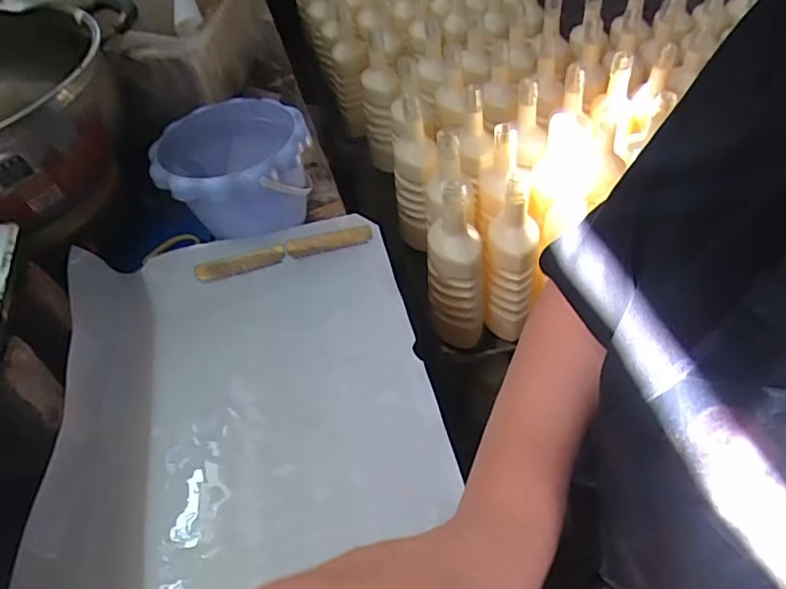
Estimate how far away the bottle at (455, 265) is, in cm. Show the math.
Edges: (457, 182), (456, 348)
Real span: about 22.6 cm
Apparent span = sqrt((457 - 456)^2 + (348 - 182)^2) = 166 px
Focal length: about 560 px
Distance = focal length * real span / apparent span = 560 * 22.6 / 166 = 76.2 cm
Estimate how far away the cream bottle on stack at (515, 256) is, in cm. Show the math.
Edges: (517, 168), (504, 341)
Real span: about 24.1 cm
Apparent span = sqrt((517 - 504)^2 + (341 - 168)^2) = 173 px
Distance = focal length * real span / apparent span = 560 * 24.1 / 173 = 78.0 cm
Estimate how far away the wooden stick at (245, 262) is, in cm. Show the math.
Edges: (195, 275), (285, 253)
Real span: about 10.0 cm
Apparent span = sqrt((285 - 195)^2 + (275 - 253)^2) = 93 px
Distance = focal length * real span / apparent span = 560 * 10.0 / 93 = 60.2 cm
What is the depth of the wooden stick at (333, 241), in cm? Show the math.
Edges: (285, 250), (372, 232)
Real span: about 9.8 cm
Apparent span = sqrt((372 - 285)^2 + (250 - 232)^2) = 89 px
Distance = focal length * real span / apparent span = 560 * 9.8 / 89 = 61.7 cm
